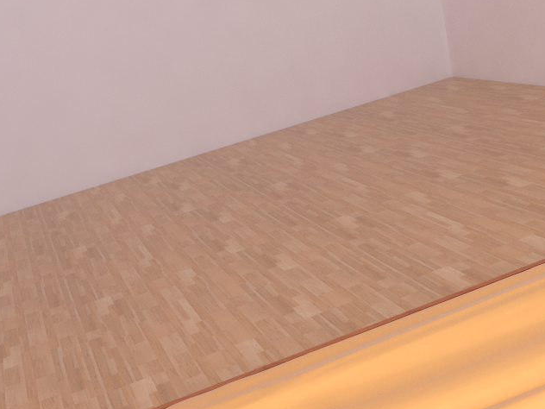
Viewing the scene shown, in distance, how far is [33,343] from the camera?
114 inches

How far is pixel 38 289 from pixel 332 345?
6.78 feet

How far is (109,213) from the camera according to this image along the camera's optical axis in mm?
4418

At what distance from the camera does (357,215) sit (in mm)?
3497

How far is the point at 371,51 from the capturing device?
5670mm

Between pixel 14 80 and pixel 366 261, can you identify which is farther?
pixel 14 80

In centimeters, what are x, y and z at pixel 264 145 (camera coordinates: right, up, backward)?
(-6, 40, -518)

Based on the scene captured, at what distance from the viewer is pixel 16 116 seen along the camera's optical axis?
4844 mm

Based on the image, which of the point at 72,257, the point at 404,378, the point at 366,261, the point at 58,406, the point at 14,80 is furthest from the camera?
the point at 14,80

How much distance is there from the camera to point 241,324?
2.69 metres

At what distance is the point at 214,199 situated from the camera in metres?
4.22

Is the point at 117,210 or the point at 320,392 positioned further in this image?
the point at 117,210

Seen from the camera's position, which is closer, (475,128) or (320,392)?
(320,392)

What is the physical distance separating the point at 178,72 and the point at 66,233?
152 centimetres

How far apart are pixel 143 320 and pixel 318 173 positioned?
5.53 feet

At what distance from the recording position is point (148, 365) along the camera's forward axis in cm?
254

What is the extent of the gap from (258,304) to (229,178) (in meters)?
1.85

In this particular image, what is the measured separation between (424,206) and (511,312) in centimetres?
172

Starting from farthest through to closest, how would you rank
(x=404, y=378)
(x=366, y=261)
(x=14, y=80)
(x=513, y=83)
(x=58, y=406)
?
(x=513, y=83)
(x=14, y=80)
(x=366, y=261)
(x=58, y=406)
(x=404, y=378)

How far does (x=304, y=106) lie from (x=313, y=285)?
2878mm

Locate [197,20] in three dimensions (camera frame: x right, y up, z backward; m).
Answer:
(-0.50, 1.24, -5.15)

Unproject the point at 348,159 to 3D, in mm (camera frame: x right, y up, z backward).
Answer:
(433, 258, -4405)

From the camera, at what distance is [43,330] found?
9.87ft
